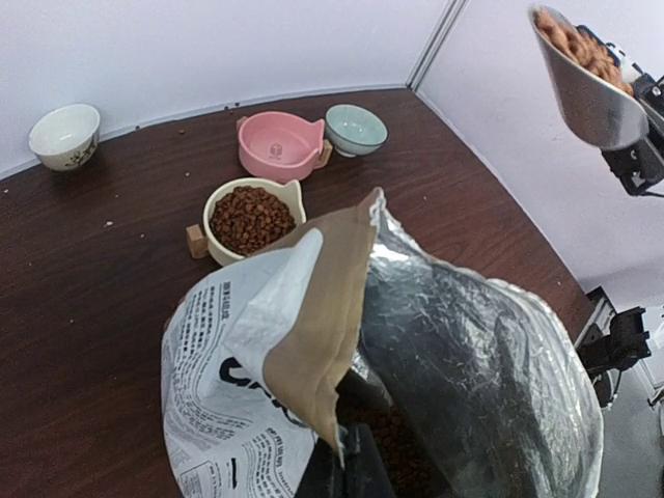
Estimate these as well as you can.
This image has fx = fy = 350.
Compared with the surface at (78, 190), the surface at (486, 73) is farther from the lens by 293 millimeters.
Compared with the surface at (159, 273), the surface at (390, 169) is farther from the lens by 230 millimeters.
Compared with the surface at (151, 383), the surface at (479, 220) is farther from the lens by 304 millimeters.
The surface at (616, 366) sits 448 millimeters from the camera.
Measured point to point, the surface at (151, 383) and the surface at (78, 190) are 307 millimeters apart.
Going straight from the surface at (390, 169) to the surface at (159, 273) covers 429 millimeters.
